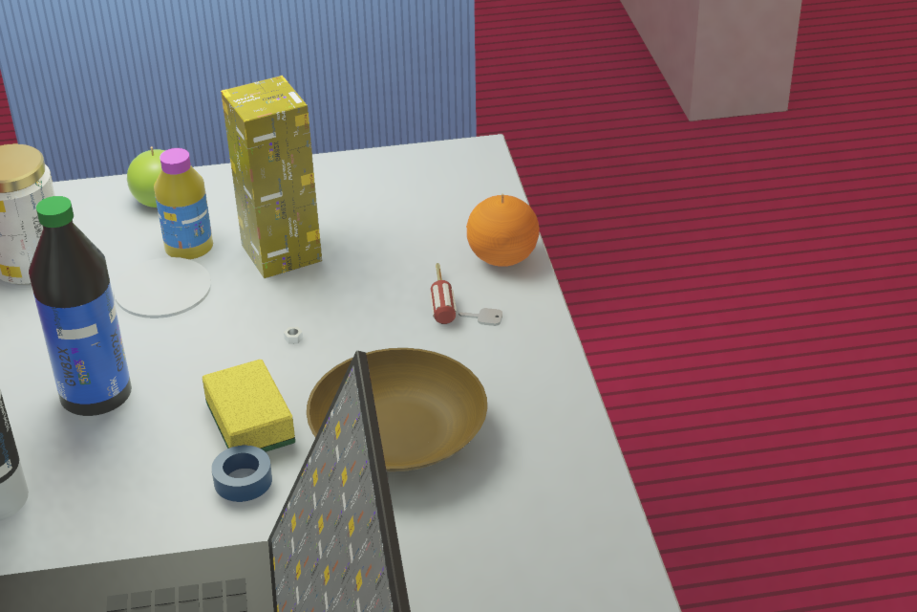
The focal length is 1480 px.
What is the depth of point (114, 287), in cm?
154.6
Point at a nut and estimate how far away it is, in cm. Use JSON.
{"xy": [293, 335], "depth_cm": 147.6}
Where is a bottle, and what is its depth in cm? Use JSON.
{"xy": [77, 314], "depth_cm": 131.6}
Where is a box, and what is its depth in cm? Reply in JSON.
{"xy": [272, 175], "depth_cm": 148.4}
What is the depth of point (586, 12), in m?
3.366
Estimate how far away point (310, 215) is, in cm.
153.3
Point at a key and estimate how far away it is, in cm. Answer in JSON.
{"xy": [486, 316], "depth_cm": 148.8}
